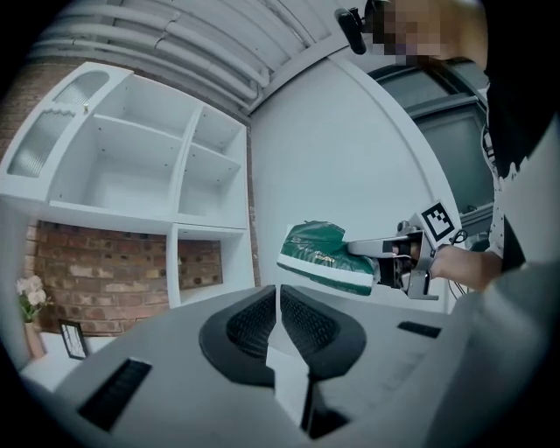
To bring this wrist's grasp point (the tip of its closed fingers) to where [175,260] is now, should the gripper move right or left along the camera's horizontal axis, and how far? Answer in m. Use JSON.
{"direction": "left", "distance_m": 0.307}

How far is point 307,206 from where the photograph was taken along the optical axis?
2.442 ft

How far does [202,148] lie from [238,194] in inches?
10.10

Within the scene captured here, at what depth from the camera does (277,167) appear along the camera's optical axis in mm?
927

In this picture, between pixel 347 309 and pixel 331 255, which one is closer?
pixel 347 309

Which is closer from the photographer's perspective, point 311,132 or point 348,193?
point 348,193

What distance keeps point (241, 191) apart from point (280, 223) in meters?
0.359

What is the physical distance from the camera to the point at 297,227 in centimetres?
25.0

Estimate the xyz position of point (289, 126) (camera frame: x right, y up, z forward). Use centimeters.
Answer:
(7.8, 75.6, 90.3)

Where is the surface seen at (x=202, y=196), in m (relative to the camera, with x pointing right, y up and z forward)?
(-0.418, 0.142, 0.655)

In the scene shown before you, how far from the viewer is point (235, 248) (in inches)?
22.83

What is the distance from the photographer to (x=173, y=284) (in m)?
0.302

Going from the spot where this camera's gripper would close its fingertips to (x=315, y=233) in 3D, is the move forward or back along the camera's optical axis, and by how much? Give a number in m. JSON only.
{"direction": "forward", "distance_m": 0.124}

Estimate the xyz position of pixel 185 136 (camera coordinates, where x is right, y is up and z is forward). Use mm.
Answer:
(-390, 359, 420)

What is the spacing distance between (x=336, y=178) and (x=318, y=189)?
116 millimetres

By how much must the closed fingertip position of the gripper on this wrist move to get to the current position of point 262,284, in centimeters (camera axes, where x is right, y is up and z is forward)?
(-13.4, -40.6, 80.0)

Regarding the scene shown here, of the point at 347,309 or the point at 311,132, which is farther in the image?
the point at 311,132

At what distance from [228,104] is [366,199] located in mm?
1516

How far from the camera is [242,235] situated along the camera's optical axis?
0.550 meters

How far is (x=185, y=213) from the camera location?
56.9 cm

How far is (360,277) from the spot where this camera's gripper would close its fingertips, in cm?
13.7

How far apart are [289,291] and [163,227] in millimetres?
506

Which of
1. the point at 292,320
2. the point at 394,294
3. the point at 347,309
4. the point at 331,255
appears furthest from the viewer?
the point at 394,294

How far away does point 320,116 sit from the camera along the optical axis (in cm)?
73.3

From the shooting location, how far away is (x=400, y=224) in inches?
8.26

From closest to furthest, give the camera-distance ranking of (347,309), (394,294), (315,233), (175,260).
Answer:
(347,309) → (315,233) → (175,260) → (394,294)

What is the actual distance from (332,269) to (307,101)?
1.203m
